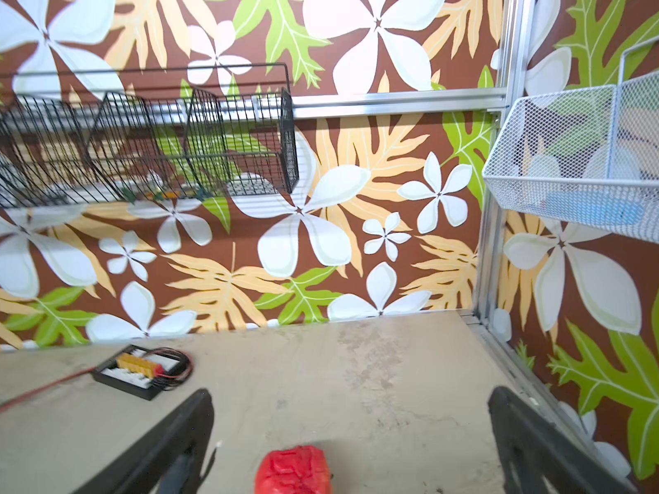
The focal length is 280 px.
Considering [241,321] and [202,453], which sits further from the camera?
[241,321]

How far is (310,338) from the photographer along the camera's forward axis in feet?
1.763

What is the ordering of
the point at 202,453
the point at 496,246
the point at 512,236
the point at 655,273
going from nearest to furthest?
the point at 202,453, the point at 655,273, the point at 512,236, the point at 496,246

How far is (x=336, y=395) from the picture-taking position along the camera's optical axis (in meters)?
0.409

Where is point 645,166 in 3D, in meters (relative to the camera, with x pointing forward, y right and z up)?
(0.258, 0.320, 0.076)

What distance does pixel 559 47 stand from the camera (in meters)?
0.363

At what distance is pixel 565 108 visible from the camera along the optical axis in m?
0.290

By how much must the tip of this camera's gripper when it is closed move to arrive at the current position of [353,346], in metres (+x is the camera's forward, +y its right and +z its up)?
(0.410, 0.039, -0.118)

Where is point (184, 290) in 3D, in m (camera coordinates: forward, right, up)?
(0.593, -0.295, -0.083)

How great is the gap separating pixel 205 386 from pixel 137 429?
0.090 metres

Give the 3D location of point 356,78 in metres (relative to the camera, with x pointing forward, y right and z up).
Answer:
(0.468, 0.048, 0.266)

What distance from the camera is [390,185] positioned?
527 mm

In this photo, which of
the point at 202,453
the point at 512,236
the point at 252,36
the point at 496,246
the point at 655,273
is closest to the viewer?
the point at 202,453

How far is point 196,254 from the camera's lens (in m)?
0.569

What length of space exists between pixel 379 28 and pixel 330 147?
0.622 ft

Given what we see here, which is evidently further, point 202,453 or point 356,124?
point 356,124

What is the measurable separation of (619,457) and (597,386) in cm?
7.6

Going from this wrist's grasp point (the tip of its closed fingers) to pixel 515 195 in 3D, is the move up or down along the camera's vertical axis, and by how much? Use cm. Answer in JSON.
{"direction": "up", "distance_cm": 10.3}

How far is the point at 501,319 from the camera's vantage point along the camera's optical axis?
557 millimetres

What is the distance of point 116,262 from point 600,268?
79.5 cm

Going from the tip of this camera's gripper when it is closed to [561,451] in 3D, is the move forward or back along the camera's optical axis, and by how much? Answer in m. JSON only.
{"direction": "back", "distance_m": 0.032}

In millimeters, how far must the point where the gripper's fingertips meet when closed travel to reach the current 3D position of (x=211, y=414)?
48

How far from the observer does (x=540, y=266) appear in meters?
0.432

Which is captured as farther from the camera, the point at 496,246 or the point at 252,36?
the point at 496,246

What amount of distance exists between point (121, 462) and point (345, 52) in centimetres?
52.5

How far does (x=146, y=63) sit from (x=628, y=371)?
77.2cm

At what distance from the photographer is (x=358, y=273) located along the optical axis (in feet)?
1.915
